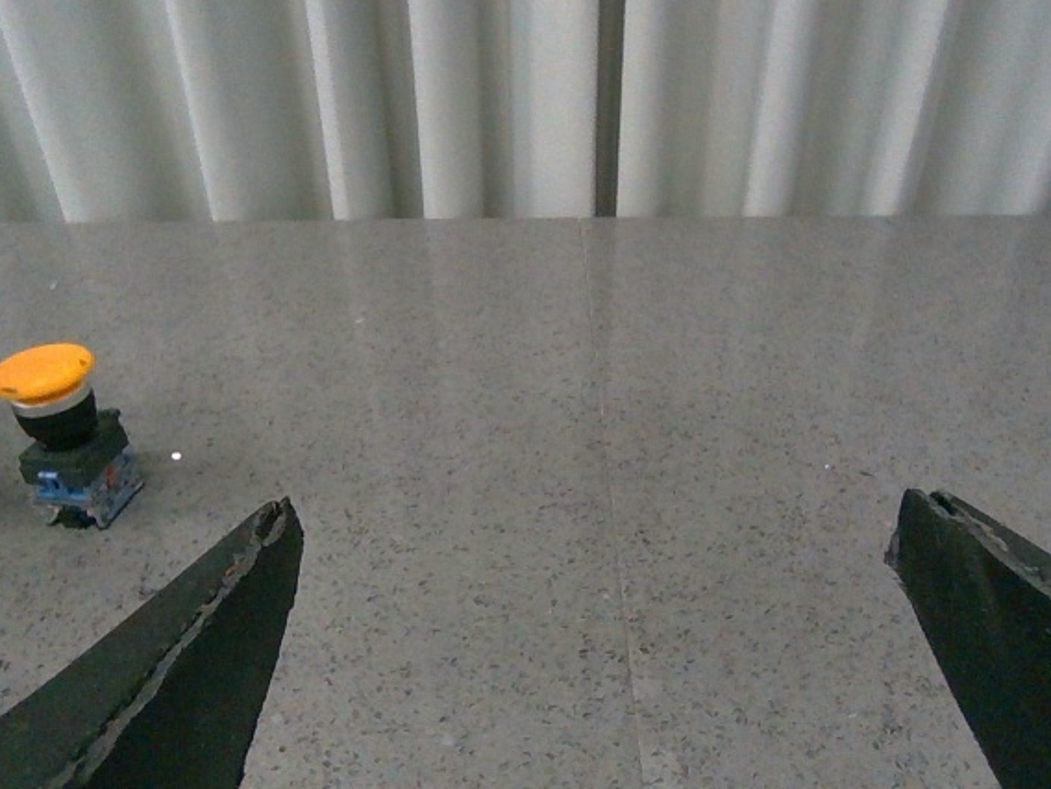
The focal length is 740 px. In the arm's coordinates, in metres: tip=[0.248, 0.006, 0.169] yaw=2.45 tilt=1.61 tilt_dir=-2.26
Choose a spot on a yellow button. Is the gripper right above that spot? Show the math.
Yellow button: at (56, 428)
Going straight down, the gripper lands: below the image
Error right in the image ≈ -0.203 m
Error up in the image ≈ 0.176 m
Image right, in the arm's axes = (cos(yaw), sin(yaw)) = (cos(2.45), sin(2.45)) = (-0.770, 0.638)
Image up, in the arm's axes = (-sin(yaw), cos(yaw)) = (-0.638, -0.770)
Move = error right * image right + error up * image up = -0.203 * (-0.770, 0.638) + 0.176 * (-0.638, -0.770) = (0.044, -0.265) m
New position = tip + move = (0.248, 0.006) + (0.044, -0.265) = (0.292, -0.259) m
Length of the move = sqrt(0.044^2 + (-0.265)^2) = 0.269 m
Lined up (within 0.02 m)? 0.269 >= 0.02, so no
